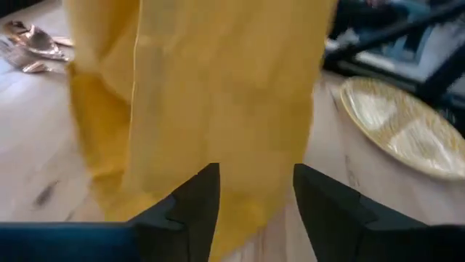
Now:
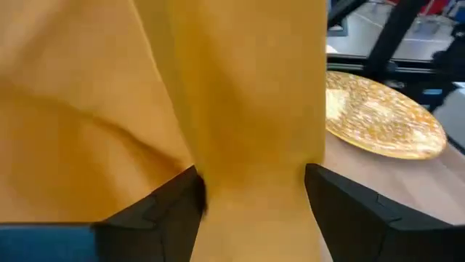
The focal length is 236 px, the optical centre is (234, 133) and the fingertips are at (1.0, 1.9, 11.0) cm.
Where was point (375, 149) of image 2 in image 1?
[402, 158]
